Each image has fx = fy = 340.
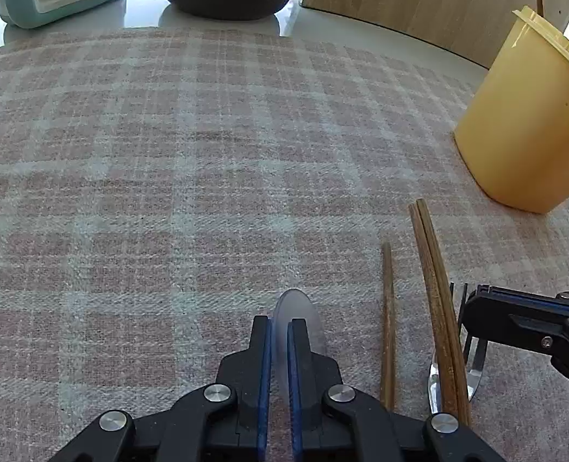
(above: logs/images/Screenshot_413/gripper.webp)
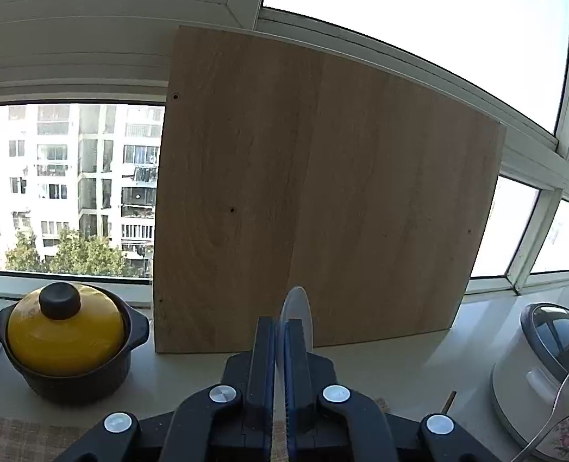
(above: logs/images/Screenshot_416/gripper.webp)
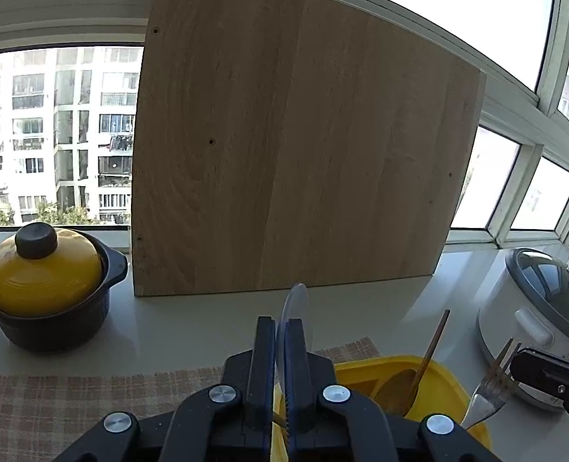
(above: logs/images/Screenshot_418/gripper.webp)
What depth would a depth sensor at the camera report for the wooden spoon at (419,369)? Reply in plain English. 0.22 m or so.
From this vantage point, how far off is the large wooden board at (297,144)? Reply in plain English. 0.41 m, roughly.
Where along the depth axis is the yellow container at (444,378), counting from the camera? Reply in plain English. About 0.21 m from the camera.
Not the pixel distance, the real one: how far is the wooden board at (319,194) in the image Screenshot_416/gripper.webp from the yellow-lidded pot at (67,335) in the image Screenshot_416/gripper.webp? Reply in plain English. About 0.34 m, straight-line.
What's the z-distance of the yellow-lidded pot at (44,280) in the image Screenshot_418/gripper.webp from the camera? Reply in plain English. Roughly 0.27 m.
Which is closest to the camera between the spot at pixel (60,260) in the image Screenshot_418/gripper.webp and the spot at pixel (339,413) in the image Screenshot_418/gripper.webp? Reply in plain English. The spot at pixel (339,413) in the image Screenshot_418/gripper.webp is nearer the lens.
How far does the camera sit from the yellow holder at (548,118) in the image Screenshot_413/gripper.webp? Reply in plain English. Maybe 0.17 m.
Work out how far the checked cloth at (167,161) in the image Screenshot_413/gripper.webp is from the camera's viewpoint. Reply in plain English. I'd estimate 0.17 m.
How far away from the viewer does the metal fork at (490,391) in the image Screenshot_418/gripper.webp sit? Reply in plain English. 0.15 m.
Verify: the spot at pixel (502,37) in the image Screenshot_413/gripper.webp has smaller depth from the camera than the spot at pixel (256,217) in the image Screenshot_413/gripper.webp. No
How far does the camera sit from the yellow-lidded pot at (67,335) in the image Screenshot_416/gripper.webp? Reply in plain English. It's roughly 0.28 m from the lens.
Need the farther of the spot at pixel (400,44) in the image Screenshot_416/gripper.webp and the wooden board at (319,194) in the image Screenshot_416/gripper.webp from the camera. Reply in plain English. Probably the spot at pixel (400,44) in the image Screenshot_416/gripper.webp.
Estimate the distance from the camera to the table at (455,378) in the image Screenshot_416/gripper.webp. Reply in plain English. Around 0.47 m.
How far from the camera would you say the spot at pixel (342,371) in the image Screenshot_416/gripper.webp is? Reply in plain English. 0.46 m or so.
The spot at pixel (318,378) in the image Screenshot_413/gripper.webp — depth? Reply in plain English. That's 0.09 m.
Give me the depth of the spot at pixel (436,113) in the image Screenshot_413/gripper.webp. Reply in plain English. It's roughly 0.29 m from the lens.
